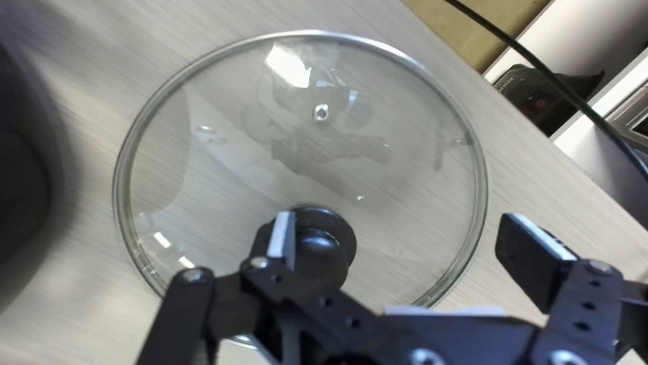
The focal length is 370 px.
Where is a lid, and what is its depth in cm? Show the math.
Pixel: (302, 119)
Opposite edges: (120, 153), (486, 180)
Size in the image = √((486 − 120)² + (180 − 153)²) = 367 px
True size ≈ 22.8 cm
Distance from the camera = focal length × true size ÷ size in the image = 370 × 22.8 ÷ 367 = 23.0 cm
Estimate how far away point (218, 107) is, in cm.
21.2
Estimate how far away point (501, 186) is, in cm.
24.3
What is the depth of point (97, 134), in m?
0.22
